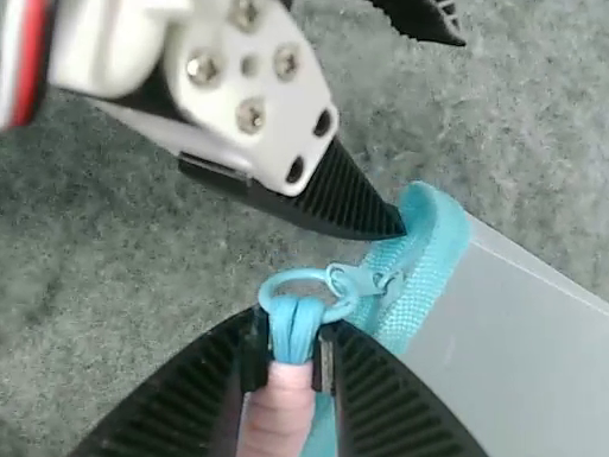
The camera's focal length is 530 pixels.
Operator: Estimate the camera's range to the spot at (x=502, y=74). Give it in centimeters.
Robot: 24.3 cm
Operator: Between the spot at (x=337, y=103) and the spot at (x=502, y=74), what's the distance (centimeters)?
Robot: 8.0 cm
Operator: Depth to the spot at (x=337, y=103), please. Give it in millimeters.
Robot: 229 mm
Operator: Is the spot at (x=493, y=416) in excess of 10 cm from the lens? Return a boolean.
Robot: True
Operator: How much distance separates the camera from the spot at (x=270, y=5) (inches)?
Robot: 3.8 in
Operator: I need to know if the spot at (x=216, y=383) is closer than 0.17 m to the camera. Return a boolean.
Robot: True
